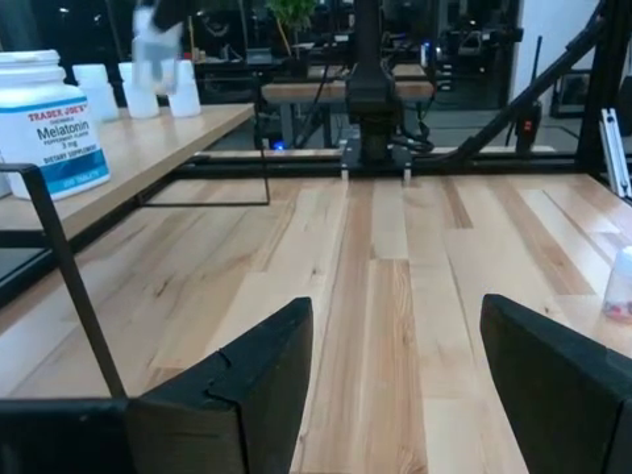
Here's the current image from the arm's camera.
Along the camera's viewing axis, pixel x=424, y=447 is 26.3 centimetres out.
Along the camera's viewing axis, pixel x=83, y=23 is 344.0 centimetres out.
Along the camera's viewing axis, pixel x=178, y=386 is 6.4 centimetres out.
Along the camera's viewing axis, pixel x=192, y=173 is 81.5 centimetres out.
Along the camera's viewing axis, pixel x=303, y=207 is 64.3 centimetres out.
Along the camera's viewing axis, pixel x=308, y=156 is 82.2 centimetres out.
